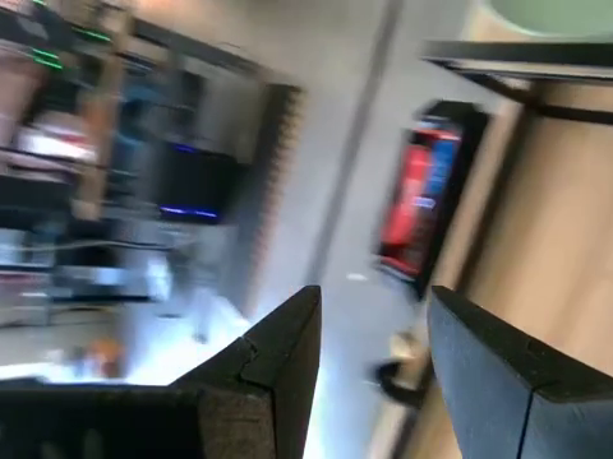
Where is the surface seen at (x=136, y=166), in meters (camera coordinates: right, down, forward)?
(-1.185, -0.442, 3.001)

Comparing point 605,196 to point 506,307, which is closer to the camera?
point 605,196

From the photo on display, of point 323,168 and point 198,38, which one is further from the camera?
point 198,38

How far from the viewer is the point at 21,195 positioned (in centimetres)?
333.3

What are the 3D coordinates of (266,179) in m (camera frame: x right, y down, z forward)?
(-0.252, -0.324, 2.695)

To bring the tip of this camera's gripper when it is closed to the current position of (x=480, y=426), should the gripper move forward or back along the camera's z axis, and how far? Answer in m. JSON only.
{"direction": "back", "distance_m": 0.035}

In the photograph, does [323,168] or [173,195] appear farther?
[173,195]

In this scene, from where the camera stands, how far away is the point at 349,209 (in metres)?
1.957

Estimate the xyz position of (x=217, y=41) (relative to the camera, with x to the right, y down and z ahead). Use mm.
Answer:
(-749, -1606, 3601)

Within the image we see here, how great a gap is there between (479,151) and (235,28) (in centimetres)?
283.2

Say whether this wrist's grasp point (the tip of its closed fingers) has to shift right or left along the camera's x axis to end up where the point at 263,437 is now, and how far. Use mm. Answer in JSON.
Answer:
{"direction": "left", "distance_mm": 25}

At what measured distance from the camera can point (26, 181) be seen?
10.999 feet

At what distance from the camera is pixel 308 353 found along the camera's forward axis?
0.081 meters

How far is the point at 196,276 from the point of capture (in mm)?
3493

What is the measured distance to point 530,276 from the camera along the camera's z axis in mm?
366

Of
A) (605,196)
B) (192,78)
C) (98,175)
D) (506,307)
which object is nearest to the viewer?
(605,196)

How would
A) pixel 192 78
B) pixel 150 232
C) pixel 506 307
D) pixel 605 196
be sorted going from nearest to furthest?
1. pixel 605 196
2. pixel 506 307
3. pixel 192 78
4. pixel 150 232

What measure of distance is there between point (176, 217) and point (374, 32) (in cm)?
179.6

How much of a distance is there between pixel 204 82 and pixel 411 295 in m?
2.686

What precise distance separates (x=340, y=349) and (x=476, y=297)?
5.206 feet

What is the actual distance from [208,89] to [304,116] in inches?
46.45

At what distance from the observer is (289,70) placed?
2.566 metres

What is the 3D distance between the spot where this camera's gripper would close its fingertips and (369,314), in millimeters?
1717

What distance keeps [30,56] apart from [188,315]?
7.505ft

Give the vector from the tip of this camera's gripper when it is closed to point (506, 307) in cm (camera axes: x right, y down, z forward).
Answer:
(17.4, 5.6, 27.5)

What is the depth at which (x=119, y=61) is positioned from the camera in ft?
9.287

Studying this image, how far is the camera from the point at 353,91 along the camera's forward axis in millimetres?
2015
